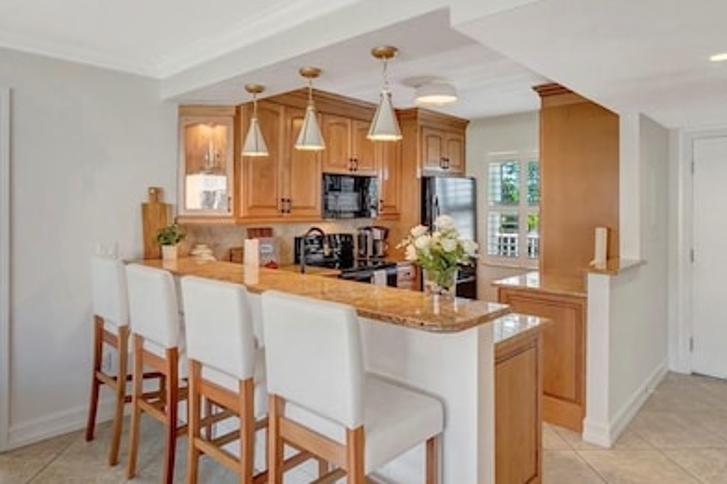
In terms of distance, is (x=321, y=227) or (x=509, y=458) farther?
(x=321, y=227)

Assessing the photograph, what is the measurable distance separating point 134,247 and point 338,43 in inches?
87.6

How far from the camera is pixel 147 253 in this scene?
141 inches

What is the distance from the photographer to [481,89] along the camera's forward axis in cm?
406

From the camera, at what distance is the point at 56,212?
3093mm

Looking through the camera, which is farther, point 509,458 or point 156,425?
point 156,425

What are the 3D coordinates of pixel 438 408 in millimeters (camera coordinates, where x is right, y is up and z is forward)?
(277, -614, 1911)

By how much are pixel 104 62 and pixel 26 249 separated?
4.28 ft

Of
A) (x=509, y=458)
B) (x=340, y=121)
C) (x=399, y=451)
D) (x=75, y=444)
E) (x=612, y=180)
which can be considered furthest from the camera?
(x=340, y=121)

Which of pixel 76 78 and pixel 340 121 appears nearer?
pixel 76 78

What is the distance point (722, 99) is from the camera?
10.3 ft

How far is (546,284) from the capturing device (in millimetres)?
3490

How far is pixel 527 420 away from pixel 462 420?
0.56 m

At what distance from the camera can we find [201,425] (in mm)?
2362

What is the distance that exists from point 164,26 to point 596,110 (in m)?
3.16

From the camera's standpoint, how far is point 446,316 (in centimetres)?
179

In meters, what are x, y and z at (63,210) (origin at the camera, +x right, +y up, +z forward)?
(-1.93, 0.21, 3.13)

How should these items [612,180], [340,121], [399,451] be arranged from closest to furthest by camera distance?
[399,451] < [612,180] < [340,121]

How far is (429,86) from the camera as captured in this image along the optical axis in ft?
11.6

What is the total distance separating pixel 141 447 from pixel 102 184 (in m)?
1.70

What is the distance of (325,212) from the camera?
4484 mm

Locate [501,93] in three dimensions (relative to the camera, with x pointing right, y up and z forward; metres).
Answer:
(1.19, 1.29, 4.21)

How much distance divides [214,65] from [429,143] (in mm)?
2828
